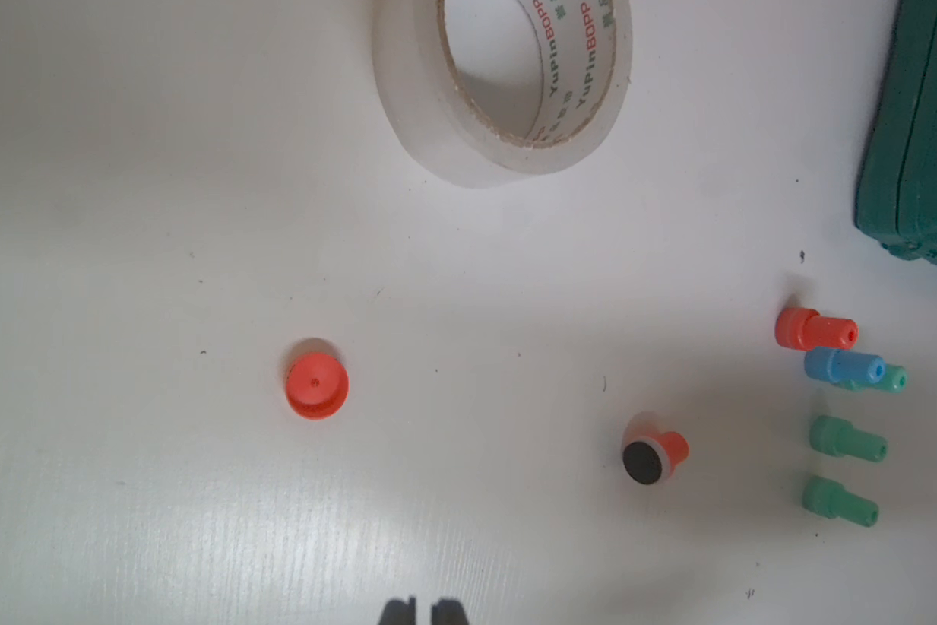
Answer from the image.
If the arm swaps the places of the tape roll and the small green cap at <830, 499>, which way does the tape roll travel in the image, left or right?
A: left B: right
B
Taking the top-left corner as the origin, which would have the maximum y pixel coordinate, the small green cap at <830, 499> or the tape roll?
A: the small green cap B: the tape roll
A
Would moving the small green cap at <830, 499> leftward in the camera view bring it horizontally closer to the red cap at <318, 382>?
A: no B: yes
B
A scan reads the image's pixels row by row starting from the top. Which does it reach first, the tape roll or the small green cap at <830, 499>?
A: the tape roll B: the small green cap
A
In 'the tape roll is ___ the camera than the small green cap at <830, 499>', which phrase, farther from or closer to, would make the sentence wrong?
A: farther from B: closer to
A
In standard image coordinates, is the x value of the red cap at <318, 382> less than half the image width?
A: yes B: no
A
